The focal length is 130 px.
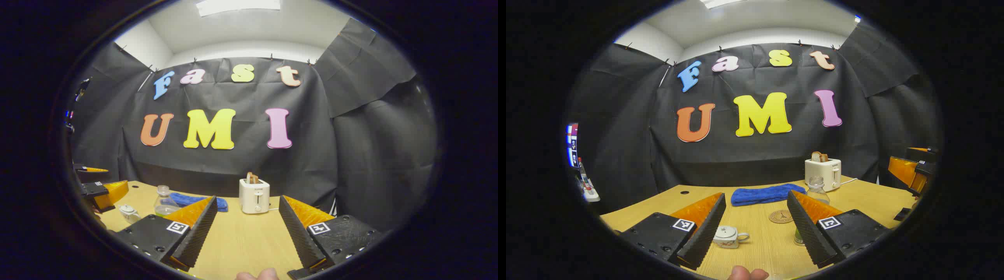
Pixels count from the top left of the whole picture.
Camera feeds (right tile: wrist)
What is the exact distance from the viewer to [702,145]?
697 millimetres

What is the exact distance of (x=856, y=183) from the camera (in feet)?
1.386

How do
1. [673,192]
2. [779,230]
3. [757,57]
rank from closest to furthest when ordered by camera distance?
[779,230] → [673,192] → [757,57]

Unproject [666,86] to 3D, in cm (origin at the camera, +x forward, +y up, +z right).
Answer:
(73.0, 53.6, -74.0)

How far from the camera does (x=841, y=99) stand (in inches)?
26.03

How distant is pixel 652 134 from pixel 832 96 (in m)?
1.291

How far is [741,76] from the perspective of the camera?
0.738 metres

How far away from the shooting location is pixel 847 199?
31.9 cm

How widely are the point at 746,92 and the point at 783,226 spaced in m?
0.786

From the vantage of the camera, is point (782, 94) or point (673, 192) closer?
point (673, 192)

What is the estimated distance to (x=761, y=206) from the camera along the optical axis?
0.408m

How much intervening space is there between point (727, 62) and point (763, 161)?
2.813ft

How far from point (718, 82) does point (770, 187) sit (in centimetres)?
81.7

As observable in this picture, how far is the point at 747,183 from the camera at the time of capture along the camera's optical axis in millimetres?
679

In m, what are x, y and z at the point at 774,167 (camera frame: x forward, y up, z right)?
(0.678, -0.153, 0.104)

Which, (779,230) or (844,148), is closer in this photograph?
(779,230)

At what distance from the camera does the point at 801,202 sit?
0.116 meters
